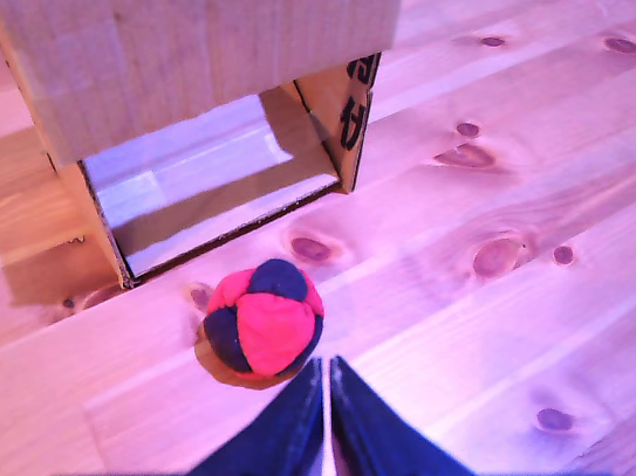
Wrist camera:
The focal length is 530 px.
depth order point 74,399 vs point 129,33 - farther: point 74,399
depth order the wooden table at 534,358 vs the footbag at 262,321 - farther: the wooden table
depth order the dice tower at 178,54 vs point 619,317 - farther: point 619,317
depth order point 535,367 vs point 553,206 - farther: point 553,206
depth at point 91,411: 24.3 centimetres
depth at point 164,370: 25.7 centimetres
